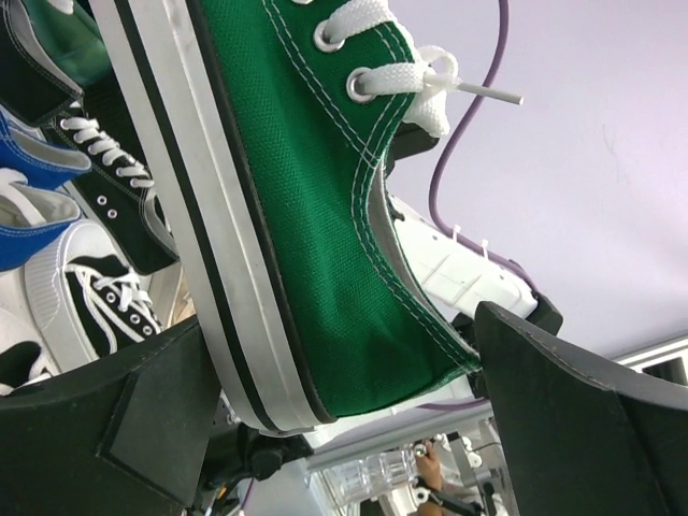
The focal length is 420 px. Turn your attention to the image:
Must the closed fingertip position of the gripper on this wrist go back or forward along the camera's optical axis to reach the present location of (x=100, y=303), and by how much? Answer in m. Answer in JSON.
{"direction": "forward", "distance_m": 0.225}

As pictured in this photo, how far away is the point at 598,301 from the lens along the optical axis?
29.89 inches

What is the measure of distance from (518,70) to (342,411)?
2.316 ft

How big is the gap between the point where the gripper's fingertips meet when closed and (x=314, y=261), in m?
0.039

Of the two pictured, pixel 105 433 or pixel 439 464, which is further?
pixel 439 464

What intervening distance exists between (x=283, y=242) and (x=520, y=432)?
0.261 ft

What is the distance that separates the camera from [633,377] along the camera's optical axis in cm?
8.0

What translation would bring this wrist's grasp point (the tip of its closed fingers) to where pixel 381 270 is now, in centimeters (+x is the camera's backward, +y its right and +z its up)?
(2.3, 0.8, 1.6)

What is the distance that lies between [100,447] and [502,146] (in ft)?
2.401

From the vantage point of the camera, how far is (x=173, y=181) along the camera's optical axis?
10.5cm

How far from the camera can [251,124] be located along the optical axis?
0.104m

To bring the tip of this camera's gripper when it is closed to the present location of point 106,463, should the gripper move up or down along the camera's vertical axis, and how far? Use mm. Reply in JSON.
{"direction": "down", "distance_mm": 18}

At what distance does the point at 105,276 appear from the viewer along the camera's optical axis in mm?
396

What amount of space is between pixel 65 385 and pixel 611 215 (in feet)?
2.711

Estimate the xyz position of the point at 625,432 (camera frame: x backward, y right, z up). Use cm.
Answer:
(-6.6, 4.4, -2.8)

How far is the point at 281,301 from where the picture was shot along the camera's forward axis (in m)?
0.114

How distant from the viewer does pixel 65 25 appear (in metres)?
0.444

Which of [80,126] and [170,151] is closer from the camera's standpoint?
[170,151]

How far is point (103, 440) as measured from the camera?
0.074 m

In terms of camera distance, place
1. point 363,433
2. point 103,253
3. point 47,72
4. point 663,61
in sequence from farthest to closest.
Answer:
point 363,433 → point 663,61 → point 103,253 → point 47,72

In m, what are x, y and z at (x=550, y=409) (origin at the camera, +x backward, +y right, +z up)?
(-0.091, 0.044, -0.033)

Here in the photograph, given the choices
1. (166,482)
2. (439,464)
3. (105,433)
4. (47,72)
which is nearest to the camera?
(105,433)

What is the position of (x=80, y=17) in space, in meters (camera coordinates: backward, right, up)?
(-0.441, -0.286, 0.256)

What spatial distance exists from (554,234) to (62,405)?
785 millimetres

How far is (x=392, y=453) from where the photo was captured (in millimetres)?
917

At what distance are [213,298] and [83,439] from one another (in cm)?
4.8

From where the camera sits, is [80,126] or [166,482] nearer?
[166,482]
